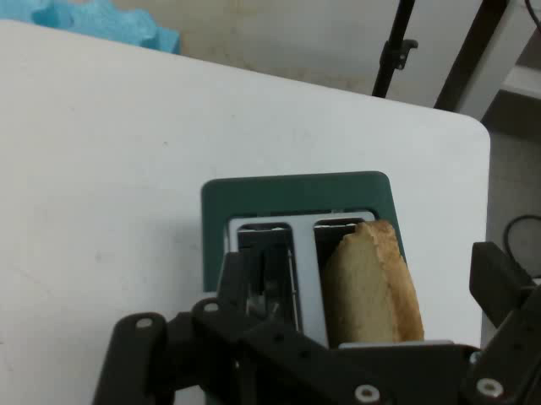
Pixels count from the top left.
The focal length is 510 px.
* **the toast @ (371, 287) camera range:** 27.5 centimetres
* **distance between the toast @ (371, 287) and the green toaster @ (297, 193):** 8.6 centimetres
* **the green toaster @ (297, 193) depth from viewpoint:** 33.3 centimetres
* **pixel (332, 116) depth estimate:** 57.6 centimetres
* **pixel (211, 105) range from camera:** 57.5 centimetres
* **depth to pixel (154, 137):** 54.9 centimetres
